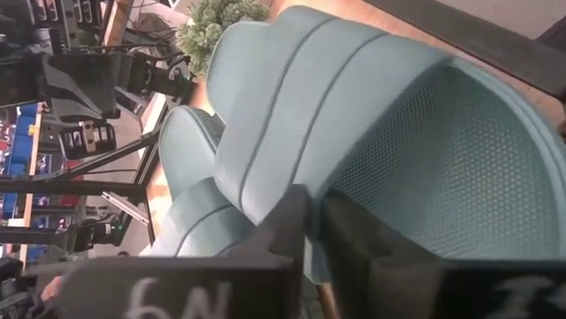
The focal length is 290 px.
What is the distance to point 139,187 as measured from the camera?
2.876 ft

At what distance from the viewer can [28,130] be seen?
2813 mm

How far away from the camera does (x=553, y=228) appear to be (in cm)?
10.2

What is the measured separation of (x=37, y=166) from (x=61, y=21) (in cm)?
308.6

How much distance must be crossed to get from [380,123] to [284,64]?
5.2cm

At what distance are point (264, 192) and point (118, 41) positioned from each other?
2117 millimetres

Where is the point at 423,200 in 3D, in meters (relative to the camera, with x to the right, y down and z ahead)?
(0.064, 0.019, 0.133)

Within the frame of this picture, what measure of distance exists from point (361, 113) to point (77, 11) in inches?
13.06

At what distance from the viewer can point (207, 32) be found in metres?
0.380

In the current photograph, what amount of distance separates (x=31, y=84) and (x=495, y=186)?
1.316 feet

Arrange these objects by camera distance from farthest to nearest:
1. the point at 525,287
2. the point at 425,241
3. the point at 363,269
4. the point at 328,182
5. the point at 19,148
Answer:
1. the point at 19,148
2. the point at 425,241
3. the point at 328,182
4. the point at 363,269
5. the point at 525,287

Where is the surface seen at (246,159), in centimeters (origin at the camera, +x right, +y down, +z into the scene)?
(-1.8, 0.0, 14.2)

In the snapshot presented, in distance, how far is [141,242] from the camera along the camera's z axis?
33.15 inches

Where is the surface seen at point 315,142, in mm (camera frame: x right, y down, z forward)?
(13, -7, 116)

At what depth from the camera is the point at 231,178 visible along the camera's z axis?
147 millimetres

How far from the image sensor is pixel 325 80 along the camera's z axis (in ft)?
0.382

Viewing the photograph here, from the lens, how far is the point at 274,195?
13.0cm

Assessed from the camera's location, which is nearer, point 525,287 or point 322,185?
point 525,287

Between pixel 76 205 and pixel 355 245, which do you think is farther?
pixel 76 205

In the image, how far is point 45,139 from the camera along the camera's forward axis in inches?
108.31

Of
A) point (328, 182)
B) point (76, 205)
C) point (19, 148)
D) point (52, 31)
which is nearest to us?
point (328, 182)

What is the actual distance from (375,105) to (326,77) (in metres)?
0.025

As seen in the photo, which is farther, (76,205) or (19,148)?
(76,205)
